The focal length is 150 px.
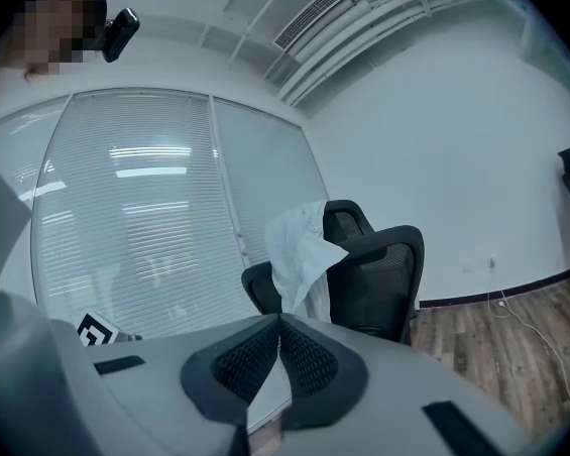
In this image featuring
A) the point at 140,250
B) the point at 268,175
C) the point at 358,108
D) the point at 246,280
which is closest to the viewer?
the point at 246,280

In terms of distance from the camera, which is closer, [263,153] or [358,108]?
[263,153]

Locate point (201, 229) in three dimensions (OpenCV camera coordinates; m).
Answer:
(-0.433, 0.005, 0.731)

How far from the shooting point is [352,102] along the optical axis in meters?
1.48

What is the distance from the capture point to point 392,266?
0.33 metres

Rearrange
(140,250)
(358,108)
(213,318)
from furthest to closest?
(358,108) > (213,318) > (140,250)

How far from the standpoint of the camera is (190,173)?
76.6 cm

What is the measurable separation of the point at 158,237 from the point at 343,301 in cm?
79.8

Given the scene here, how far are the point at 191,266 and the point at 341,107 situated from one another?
2257 mm

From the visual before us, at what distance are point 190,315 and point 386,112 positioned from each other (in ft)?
7.63

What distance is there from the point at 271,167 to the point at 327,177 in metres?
0.77

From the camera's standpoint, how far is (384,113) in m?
1.25

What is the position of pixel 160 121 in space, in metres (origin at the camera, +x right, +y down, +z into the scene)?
(-0.783, -0.692, 0.703)

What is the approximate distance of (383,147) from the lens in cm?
133.2

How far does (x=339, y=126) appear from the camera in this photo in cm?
164.0

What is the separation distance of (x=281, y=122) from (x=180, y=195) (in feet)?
4.54

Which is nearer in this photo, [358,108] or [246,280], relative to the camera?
[246,280]

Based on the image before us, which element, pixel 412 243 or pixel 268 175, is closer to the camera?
pixel 412 243

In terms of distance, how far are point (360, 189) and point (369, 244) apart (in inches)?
57.92

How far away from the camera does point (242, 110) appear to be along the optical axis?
1.19m

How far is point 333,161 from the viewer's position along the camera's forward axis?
1.73 metres

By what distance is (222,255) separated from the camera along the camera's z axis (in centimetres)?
76.4

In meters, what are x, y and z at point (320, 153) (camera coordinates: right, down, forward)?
(0.434, -0.915, 1.768)
